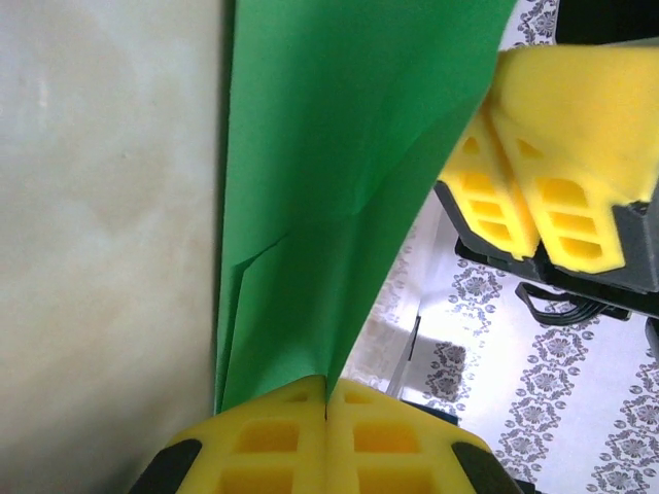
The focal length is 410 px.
point (71,46) depth:
38 millimetres
point (501,135) depth from viewpoint:
88 millimetres
est. distance point (71,46) to point (504,156):
89 millimetres
point (356,460) observed depth:
60 millimetres
